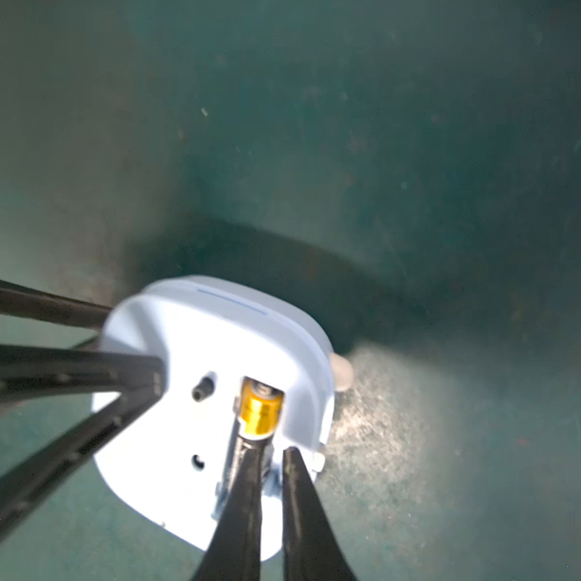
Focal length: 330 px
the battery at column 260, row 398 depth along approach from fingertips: 15 millimeters
